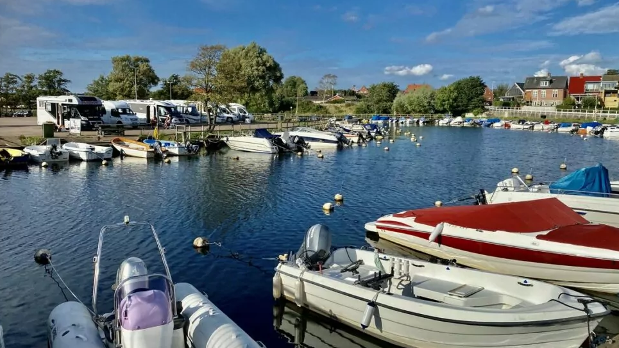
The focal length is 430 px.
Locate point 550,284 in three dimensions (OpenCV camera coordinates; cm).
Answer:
(522, 241, 939)

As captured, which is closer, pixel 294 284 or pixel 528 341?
pixel 528 341

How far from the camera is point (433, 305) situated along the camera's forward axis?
8.65 metres

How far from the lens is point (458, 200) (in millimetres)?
20645

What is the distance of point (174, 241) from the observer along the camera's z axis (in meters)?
16.5

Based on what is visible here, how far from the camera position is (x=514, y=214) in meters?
13.1

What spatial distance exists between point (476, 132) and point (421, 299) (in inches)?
2823

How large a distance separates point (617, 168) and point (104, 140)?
45.2 metres

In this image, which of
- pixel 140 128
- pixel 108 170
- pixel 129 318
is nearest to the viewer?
pixel 129 318

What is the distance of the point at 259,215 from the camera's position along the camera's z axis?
66.9 feet

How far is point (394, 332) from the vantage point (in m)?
9.23

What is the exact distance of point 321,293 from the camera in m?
10.3

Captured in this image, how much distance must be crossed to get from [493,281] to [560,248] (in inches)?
124

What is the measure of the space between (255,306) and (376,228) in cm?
650

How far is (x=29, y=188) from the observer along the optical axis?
25326 millimetres

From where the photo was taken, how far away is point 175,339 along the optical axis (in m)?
7.65

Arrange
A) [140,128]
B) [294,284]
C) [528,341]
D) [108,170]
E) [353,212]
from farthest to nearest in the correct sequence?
[140,128] > [108,170] > [353,212] > [294,284] > [528,341]

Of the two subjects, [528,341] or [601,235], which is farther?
[601,235]

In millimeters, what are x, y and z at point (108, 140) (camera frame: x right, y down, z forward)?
(-19069, -3158, 41136)

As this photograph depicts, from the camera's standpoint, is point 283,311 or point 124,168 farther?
point 124,168

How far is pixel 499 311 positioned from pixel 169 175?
25.7 metres

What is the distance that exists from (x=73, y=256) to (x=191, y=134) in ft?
114

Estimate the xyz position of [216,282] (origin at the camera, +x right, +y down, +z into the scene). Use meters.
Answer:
(-2.76, 3.24, 12.88)
